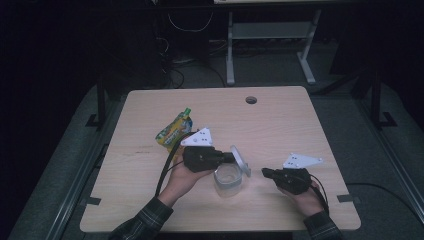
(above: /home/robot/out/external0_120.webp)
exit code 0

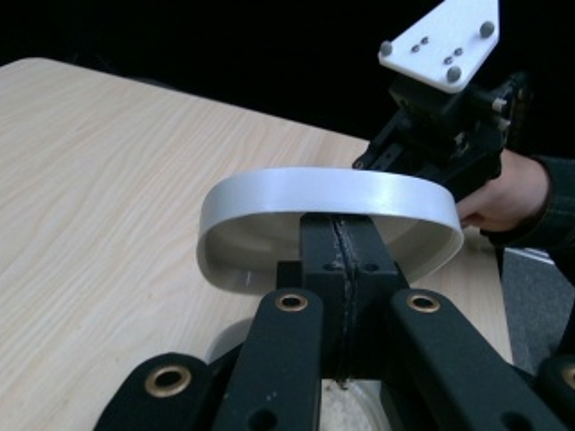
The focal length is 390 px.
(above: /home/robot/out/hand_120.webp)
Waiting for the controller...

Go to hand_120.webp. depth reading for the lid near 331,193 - 106 millimeters.
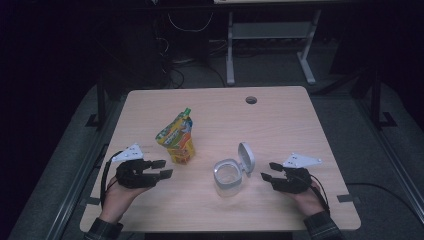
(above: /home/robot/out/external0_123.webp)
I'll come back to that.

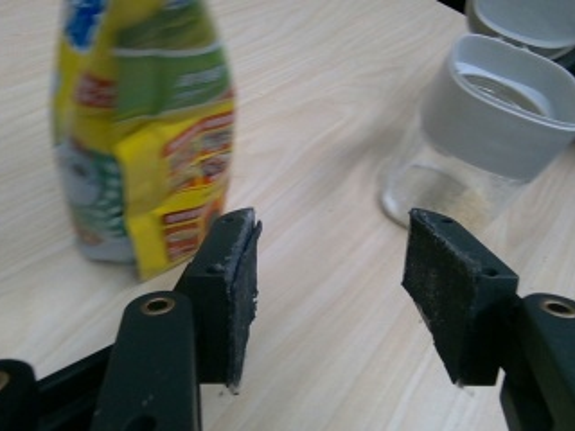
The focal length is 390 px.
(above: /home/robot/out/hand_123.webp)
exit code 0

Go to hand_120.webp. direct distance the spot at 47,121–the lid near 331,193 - 414 millimeters.
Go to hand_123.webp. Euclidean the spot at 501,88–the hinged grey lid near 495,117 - 70 millimeters.
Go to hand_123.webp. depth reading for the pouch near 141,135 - 137 millimeters.
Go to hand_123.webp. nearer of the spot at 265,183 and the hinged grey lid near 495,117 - The hinged grey lid near 495,117.
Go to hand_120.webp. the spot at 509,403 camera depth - 49 millimeters.
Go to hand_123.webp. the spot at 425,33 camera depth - 459 millimeters.
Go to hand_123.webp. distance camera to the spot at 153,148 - 142 millimeters.
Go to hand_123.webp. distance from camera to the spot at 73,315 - 185 millimeters.
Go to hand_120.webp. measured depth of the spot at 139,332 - 248 millimeters.
